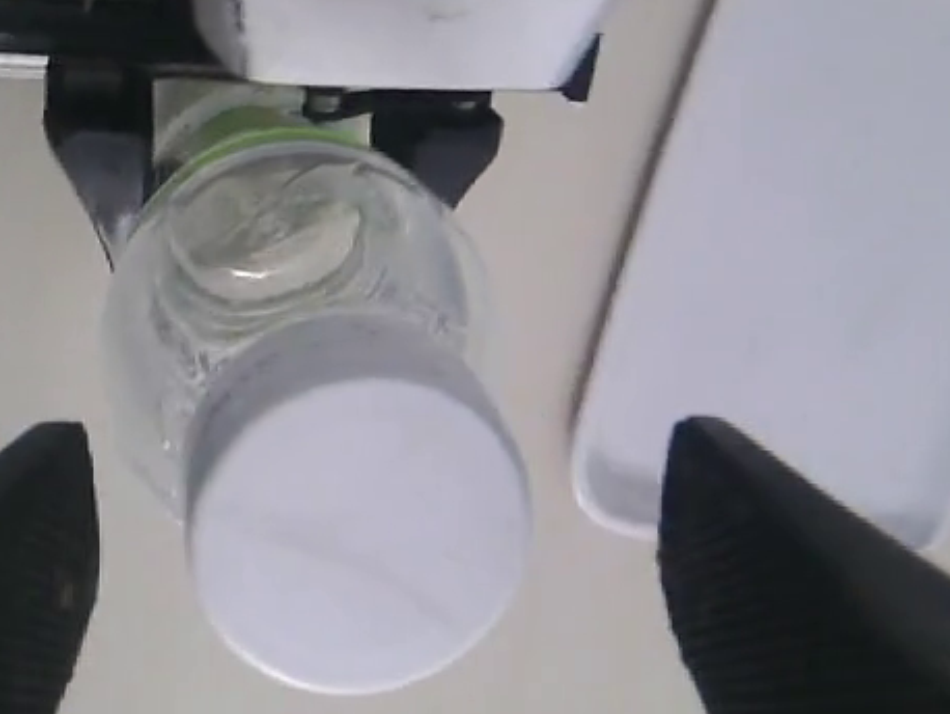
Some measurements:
- From this photo, how wide is the white bottle cap at (359, 515)?
A) 4.1 cm B) 2.1 cm C) 1.0 cm
- A
- Please give distance of the white tray at (824, 283) from the white bottle cap at (359, 515).
A) 17.0 cm B) 36.9 cm
- B
